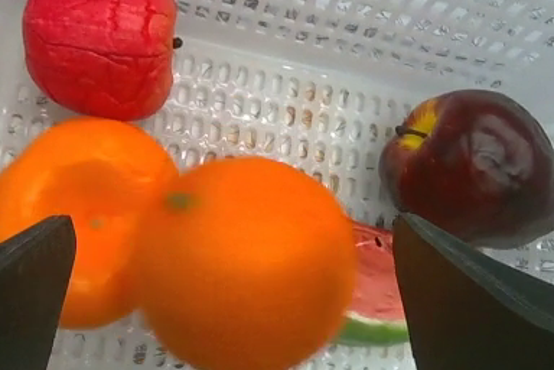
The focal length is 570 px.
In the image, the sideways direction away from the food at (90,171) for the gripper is right.
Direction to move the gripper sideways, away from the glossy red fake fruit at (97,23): right.
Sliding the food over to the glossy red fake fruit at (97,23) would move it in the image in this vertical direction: up.
